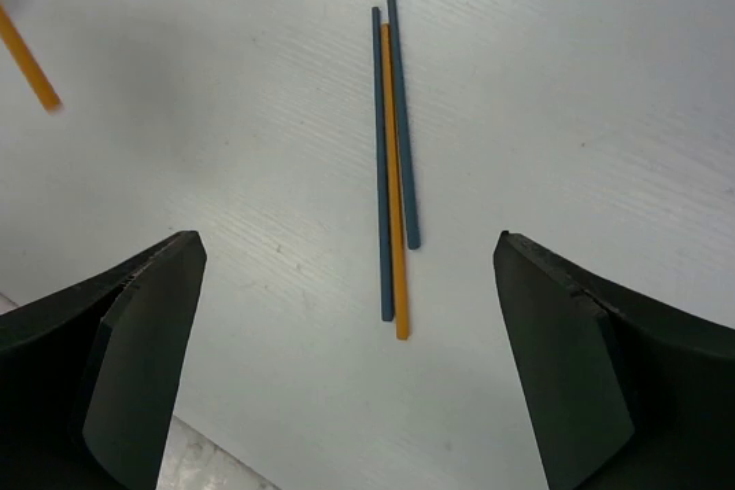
The lateral offset of the orange stick at column 396, row 231 from the gripper fingertips is 30 mm right.
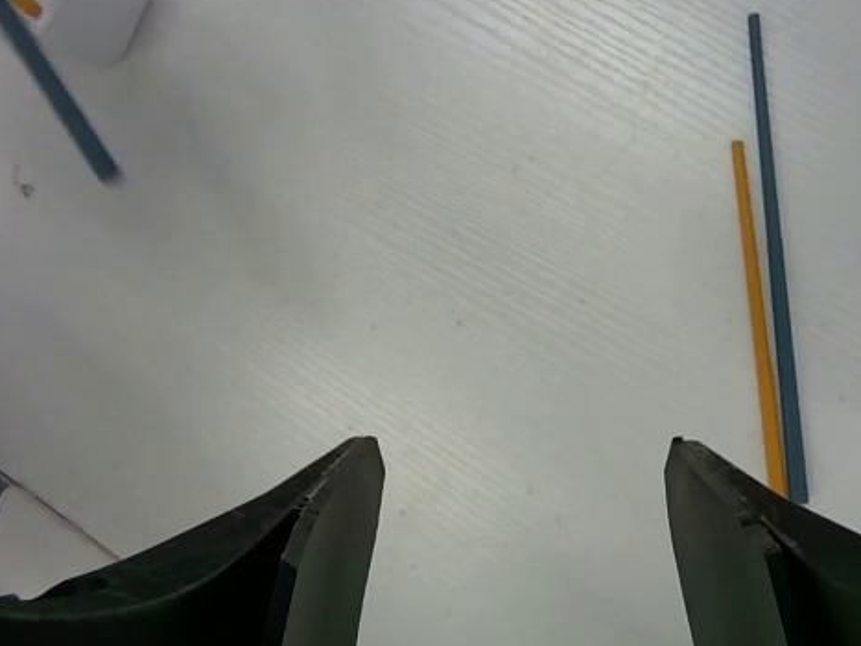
The lateral offset of the blue stick at column 777, row 274 from the gripper fingertips is 97 mm right.
